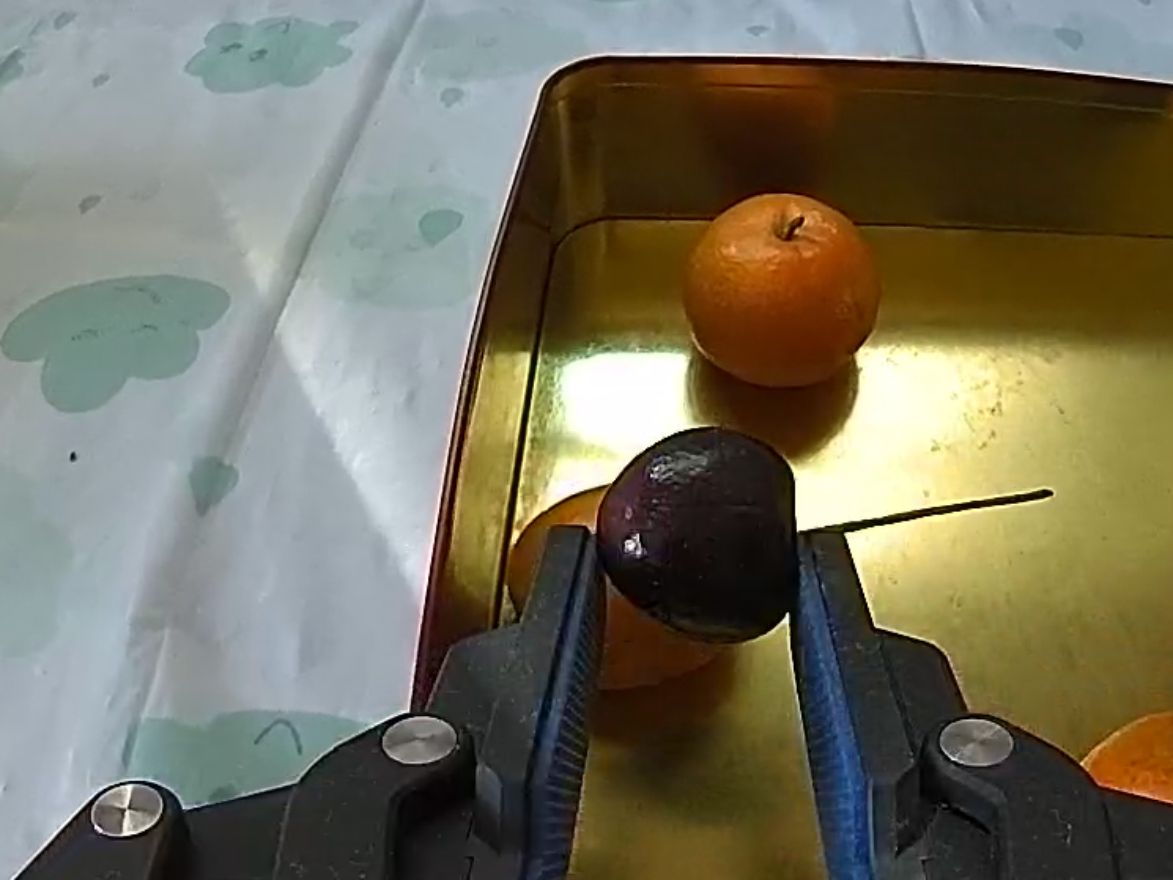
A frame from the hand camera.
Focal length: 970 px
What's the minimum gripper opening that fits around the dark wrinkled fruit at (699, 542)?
2.4 cm
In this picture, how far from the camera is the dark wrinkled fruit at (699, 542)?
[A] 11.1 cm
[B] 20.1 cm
A
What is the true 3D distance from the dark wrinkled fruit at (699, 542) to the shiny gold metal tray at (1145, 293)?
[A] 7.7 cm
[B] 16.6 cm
B
